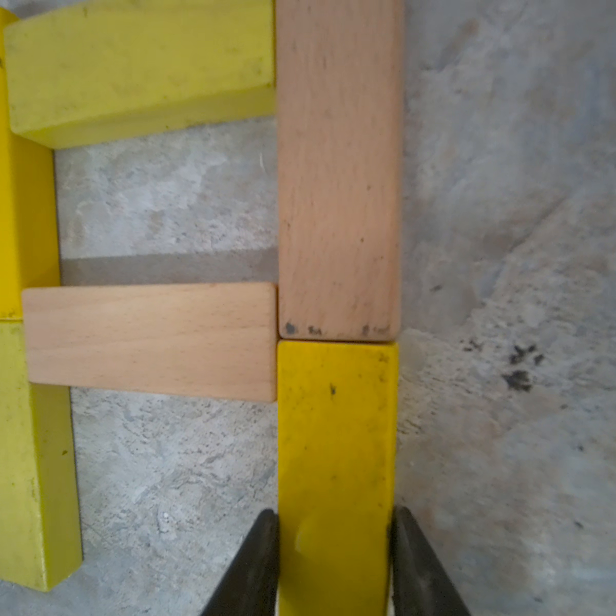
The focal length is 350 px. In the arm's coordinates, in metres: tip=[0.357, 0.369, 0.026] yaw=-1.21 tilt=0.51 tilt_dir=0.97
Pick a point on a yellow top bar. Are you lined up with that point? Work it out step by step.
Yellow top bar: at (140, 70)
Where the gripper would land: (331, 523)
Gap right in the image ≈ -0.052 m
Gap up in the image ≈ 0.115 m
Image right, in the arm's axes = (cos(yaw), sin(yaw)) = (cos(-1.21), sin(-1.21)) = (0.353, -0.936)
Image up, in the arm's axes = (-sin(yaw), cos(yaw)) = (0.936, 0.353)
Move = gap right · image right + gap up · image up = -0.052 · (0.353, -0.936) + 0.115 · (0.936, 0.353) = (0.089, 0.089) m
Target = tip + move = (0.357, 0.369) + (0.089, 0.089) = (0.446, 0.458) m
Length of the move = √(0.089² + 0.089²) = 0.126 m
Lined up (within 0.02 m)? 0.126 ≥ 0.02, so no
